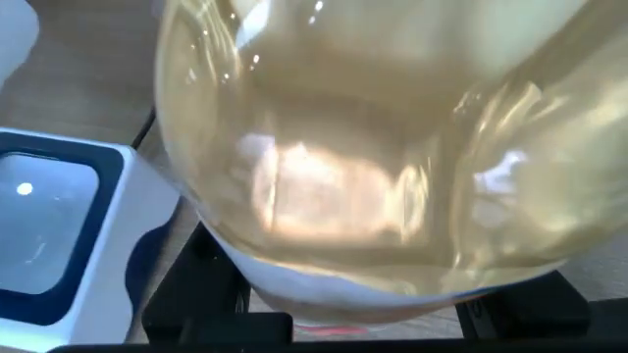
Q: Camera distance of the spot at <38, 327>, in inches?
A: roughly 5.9 in
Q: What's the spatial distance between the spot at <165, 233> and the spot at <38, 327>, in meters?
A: roughly 0.080 m
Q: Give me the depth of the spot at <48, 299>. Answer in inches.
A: roughly 6.1 in
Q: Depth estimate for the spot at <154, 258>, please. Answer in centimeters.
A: roughly 20.8 cm
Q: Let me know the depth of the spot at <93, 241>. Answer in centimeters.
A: roughly 16.9 cm
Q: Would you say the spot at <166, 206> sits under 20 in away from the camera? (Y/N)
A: Y
